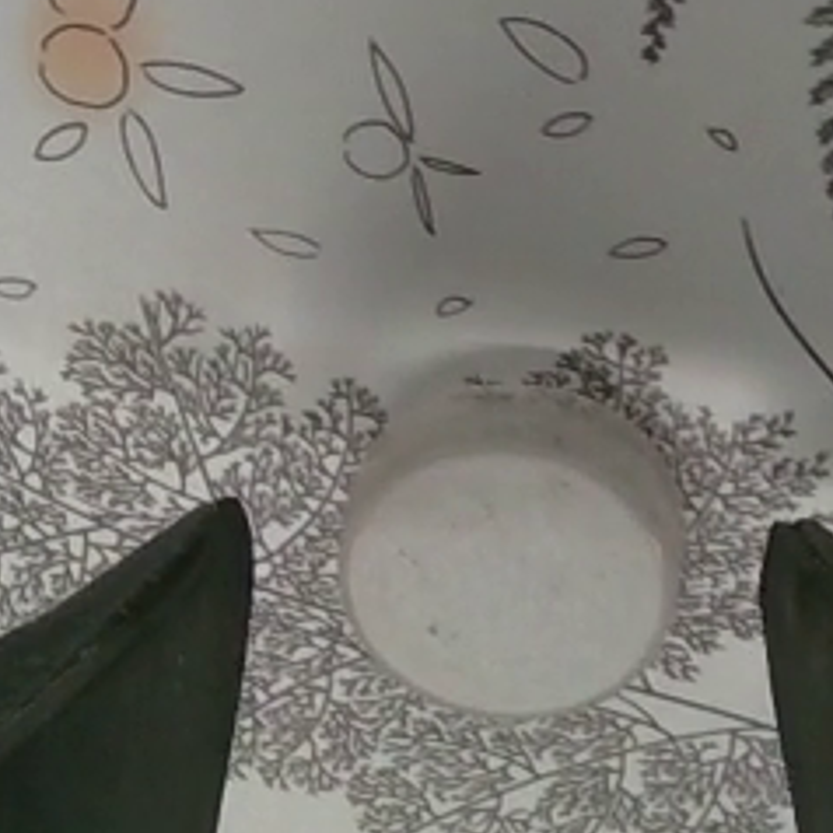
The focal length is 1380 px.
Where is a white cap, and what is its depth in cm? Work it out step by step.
Position in the image: (516, 572)
Edge pixels: (341, 553), (684, 553)
Apparent span = 684 - 341 = 343 px
Physical span ≈ 3.6 cm
Distance from the camera = focal length · physical span / apparent span = 1380 · 3.6 / 343 = 14.5 cm
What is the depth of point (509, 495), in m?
0.139
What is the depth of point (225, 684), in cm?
13.6
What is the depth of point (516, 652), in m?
0.148
